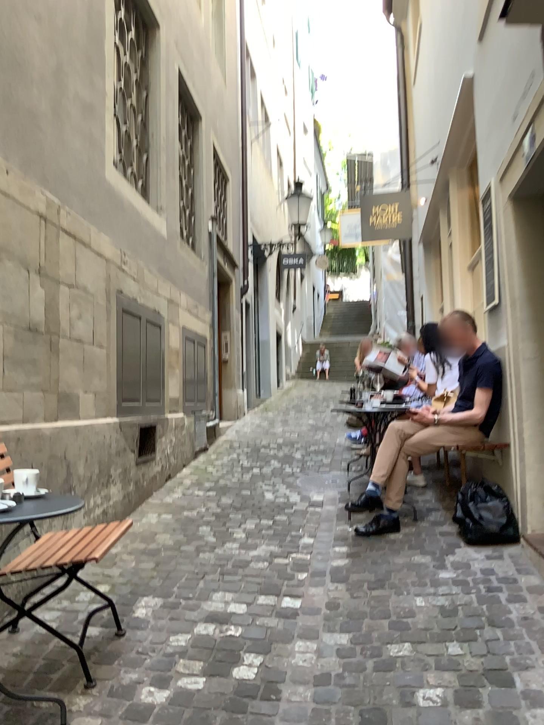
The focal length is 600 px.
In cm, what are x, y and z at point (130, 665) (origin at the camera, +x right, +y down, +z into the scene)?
(-54, 115, 228)

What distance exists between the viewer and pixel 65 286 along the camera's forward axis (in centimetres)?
337

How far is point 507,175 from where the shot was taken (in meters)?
3.36

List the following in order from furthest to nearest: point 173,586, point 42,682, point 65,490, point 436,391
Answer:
1. point 436,391
2. point 65,490
3. point 173,586
4. point 42,682

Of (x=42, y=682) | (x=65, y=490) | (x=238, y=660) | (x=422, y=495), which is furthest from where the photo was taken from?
(x=422, y=495)

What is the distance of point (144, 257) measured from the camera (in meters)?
4.86

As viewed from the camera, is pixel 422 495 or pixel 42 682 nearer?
pixel 42 682

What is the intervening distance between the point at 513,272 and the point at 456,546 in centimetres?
160

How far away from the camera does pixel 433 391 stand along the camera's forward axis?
4801 mm

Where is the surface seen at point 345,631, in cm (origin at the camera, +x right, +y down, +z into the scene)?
(30, 113, 253)

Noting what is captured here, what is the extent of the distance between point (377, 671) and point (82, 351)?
7.71 ft

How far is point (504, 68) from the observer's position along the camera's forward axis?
11.1 ft

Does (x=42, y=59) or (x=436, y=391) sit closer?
(x=42, y=59)

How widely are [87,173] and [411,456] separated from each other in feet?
8.81

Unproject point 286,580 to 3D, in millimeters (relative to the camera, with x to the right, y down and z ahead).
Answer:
(67, 1126, 3088)

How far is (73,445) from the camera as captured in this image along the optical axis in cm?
340

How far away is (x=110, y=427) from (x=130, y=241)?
4.79ft

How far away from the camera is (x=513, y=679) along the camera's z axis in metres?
2.08

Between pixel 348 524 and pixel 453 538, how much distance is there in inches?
26.5

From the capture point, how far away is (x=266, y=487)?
4.98 meters

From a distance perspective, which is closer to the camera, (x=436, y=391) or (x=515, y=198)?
(x=515, y=198)

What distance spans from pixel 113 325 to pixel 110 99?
5.19ft

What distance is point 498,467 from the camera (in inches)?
149
